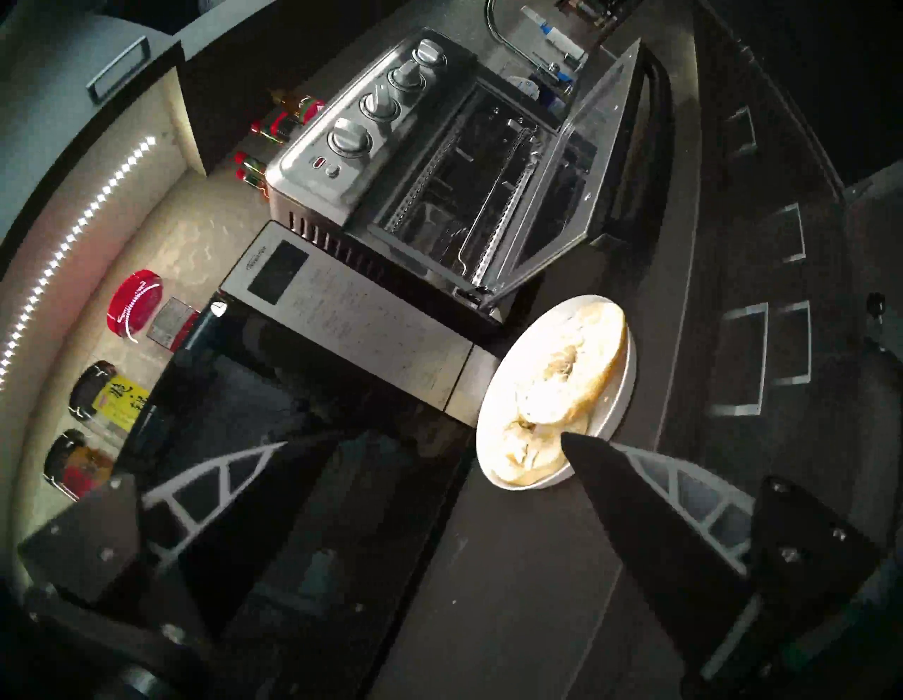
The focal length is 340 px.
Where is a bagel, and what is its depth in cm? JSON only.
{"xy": [565, 382], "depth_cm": 24.1}
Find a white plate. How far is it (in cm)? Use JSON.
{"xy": [609, 409], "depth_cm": 22.0}
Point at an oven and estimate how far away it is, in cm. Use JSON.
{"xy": [434, 178], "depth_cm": 44.2}
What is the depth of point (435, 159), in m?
0.443
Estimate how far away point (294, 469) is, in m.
0.090
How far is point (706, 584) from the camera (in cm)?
5.2
